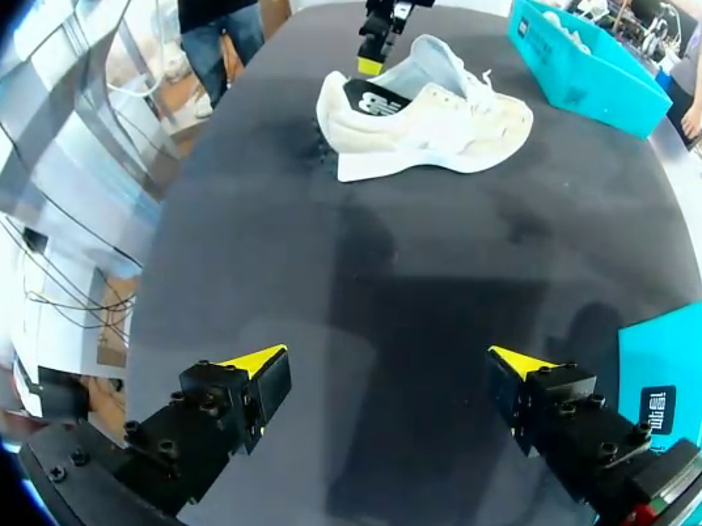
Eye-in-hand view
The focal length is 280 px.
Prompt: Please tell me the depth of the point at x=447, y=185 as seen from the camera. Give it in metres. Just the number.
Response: 0.309

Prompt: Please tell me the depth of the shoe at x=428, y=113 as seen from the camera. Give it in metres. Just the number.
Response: 0.237

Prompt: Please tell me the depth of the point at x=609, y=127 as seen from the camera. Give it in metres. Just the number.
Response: 0.322

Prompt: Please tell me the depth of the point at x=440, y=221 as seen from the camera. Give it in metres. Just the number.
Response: 0.293

